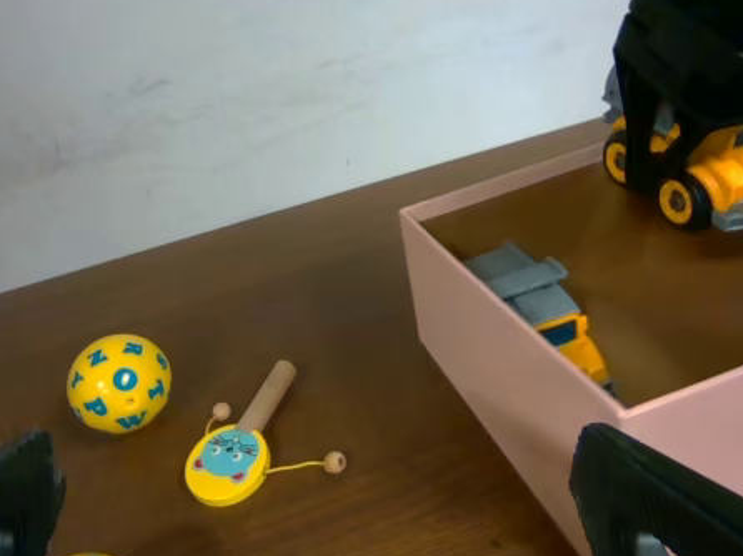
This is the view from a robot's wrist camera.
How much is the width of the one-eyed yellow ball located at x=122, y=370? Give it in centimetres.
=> 6.1 cm
